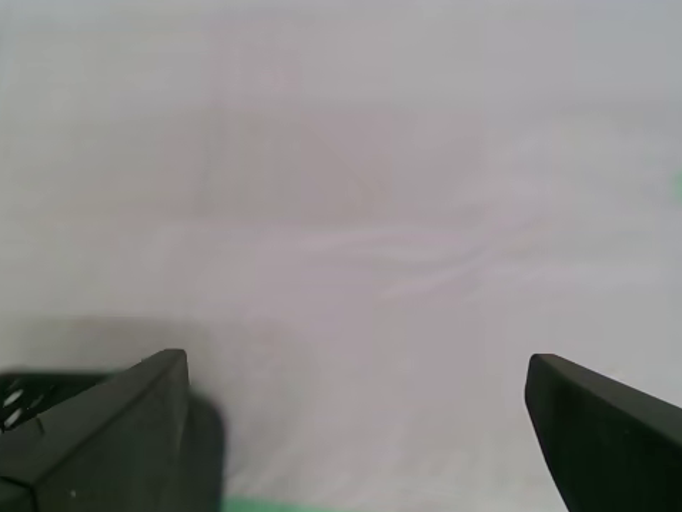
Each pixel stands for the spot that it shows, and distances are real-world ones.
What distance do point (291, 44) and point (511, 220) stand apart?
19.4 centimetres

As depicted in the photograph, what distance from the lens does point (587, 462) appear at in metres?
0.087

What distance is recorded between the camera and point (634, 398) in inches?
3.34

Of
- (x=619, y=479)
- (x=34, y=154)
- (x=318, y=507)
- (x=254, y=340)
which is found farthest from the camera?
(x=34, y=154)

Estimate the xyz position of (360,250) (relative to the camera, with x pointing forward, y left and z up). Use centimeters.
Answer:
(34.5, -1.1, 0.3)

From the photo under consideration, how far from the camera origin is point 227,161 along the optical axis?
0.370m

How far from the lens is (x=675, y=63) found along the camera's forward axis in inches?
14.28

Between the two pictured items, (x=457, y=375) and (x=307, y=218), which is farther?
(x=307, y=218)

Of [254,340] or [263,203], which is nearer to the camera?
[254,340]

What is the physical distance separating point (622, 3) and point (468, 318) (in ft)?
0.780

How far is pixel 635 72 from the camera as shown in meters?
0.364

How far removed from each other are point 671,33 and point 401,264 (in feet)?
0.759

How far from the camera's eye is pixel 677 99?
0.356 meters

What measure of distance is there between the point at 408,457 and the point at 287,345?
9.4 centimetres

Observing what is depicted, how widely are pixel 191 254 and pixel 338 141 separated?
12.1 cm

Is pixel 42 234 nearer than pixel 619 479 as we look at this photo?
No

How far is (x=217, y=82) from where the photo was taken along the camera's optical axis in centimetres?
38.9

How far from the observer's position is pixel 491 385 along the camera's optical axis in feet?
1.036

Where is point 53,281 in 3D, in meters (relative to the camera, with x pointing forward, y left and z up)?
(0.355, 0.191, -0.017)

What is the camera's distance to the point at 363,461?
30.8cm

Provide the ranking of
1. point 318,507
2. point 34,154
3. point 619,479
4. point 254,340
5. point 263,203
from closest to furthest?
1. point 619,479
2. point 318,507
3. point 254,340
4. point 263,203
5. point 34,154

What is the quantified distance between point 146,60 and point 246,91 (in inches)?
3.29

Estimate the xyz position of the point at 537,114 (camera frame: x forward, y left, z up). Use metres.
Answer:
(0.361, -0.124, 0.090)
